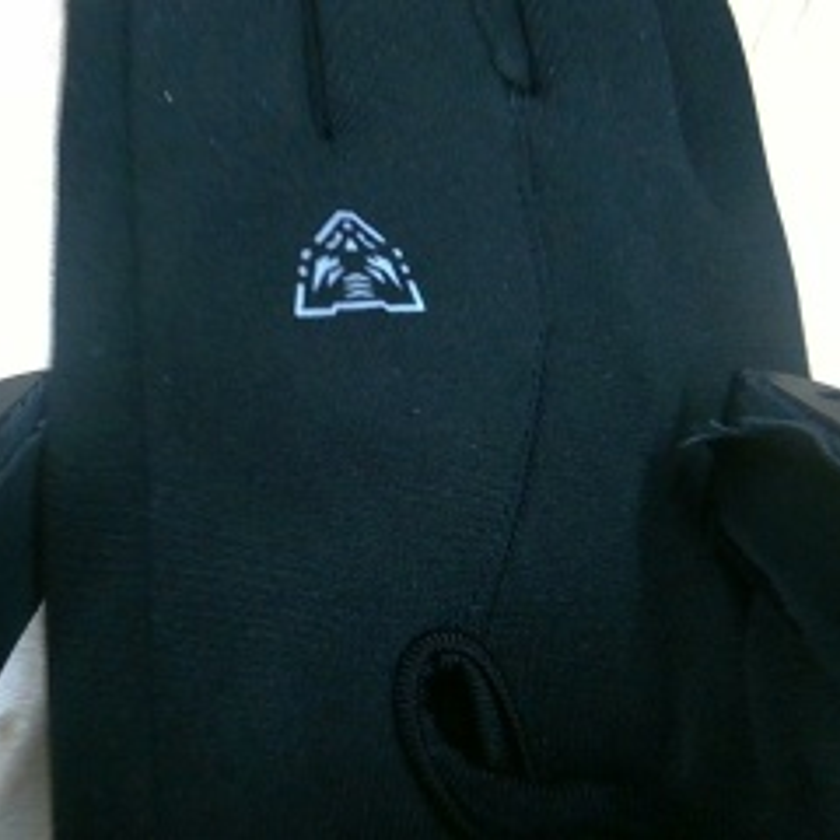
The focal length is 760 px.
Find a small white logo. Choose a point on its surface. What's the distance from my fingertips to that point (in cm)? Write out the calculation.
Where the fingertips would meet: pixel (404, 433), depth ≈ 11.2 cm
Small white logo: pixel (355, 267), depth ≈ 10.1 cm
Forward = object depth - fingertip depth = 10.1 - 11.2 = -1.1 cm
Right of the fingertips ≈ -0.7 cm
Down from the fingertips ≈ -2.2 cm
Total distance = sqrt(forward^2 + right^2 + down^2) = sqrt((-1.1)^2 + (-0.7)^2 + (-2.2)^2) = 2.6 cm
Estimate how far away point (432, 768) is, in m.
0.083
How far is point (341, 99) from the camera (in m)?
0.108
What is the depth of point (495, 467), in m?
0.094
